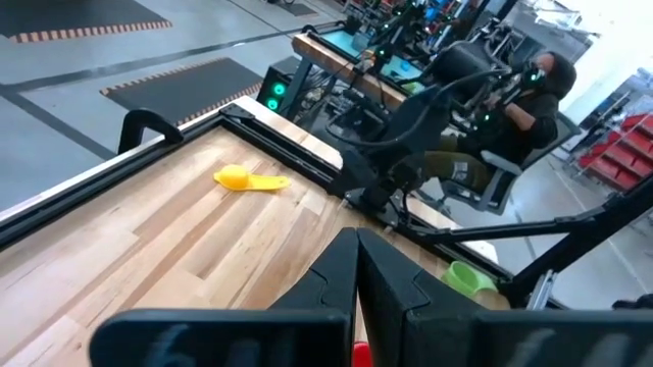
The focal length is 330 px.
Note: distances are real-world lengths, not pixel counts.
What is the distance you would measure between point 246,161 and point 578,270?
3.703 m

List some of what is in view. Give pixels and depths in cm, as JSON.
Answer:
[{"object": "table", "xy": [275, 245], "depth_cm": 52.5}]

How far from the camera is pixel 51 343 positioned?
1.000 ft

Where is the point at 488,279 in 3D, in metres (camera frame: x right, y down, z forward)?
(0.332, 0.195, 0.684)

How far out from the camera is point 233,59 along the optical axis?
10.564ft

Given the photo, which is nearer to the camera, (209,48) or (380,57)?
(380,57)

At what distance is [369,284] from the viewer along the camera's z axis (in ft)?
0.275

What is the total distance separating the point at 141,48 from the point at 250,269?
9.055 feet

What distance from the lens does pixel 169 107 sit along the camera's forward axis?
2.160 metres

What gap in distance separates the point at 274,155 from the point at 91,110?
1660 millimetres

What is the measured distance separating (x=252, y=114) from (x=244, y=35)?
142.12 inches

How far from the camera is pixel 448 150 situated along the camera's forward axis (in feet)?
6.872

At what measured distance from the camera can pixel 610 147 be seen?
5163 millimetres

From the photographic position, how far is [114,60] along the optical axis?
2.269 meters

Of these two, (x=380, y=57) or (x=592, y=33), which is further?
(x=592, y=33)

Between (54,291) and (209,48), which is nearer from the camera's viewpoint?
(54,291)

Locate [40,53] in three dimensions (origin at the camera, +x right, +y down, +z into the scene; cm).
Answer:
(-172.7, -79.6, 196.1)

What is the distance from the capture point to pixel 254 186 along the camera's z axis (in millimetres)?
601
